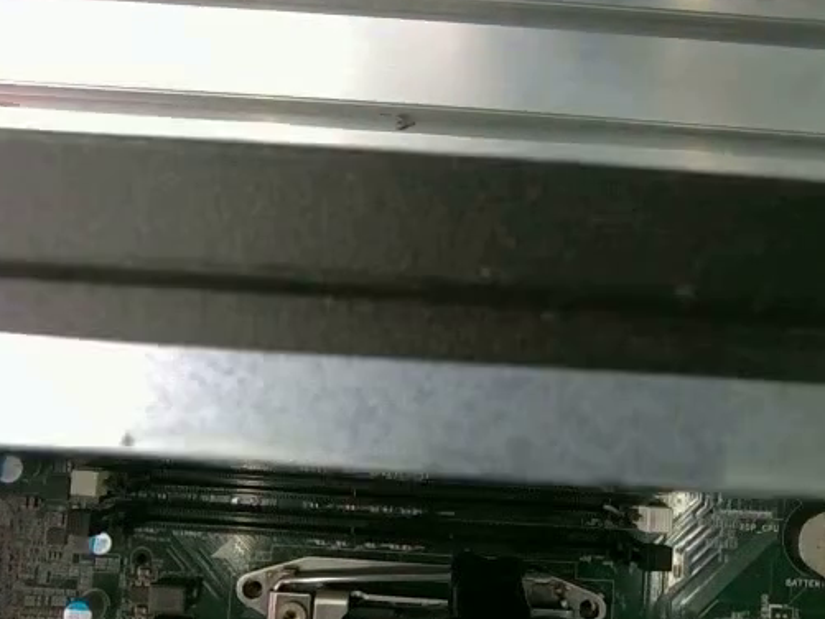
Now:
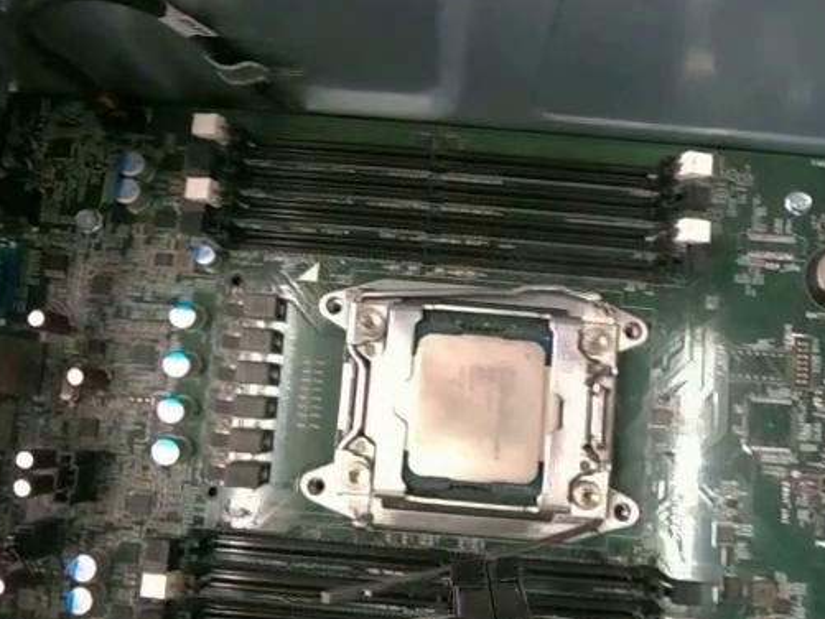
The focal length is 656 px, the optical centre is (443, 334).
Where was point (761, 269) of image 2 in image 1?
[735, 530]
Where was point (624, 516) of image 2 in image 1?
out of view
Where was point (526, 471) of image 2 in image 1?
out of view
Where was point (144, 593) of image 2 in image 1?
out of view
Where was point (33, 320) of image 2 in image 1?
out of view
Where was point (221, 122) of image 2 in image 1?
hidden
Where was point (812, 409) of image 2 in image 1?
out of view
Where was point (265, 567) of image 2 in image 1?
out of view
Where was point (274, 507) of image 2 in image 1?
out of view
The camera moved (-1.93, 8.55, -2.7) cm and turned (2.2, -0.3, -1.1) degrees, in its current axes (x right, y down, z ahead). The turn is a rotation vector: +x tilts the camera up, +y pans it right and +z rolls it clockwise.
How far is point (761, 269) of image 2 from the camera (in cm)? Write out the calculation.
In image 1: (735, 530)
Lens distortion: small
Corrected for the turn = (735, 530) rotated by (-2.2, 0.3, 1.1) degrees = (739, 564)
Shift in y = 564 - 269 = 295 px
Pixels from centre = 564 - 334 = 230 px
Depth = (focal length * move down - pixels from centre * move ahead) / shift = (656 * 8.55 - 230 * (-2.7)) / 295 = (5608.8 - (-621)) / 295 = 6229.8 / 295 = 21.1 cm
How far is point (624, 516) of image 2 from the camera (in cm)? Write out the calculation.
In image 1: out of view, so can't triangulate
Depth ~ 20.0 cm
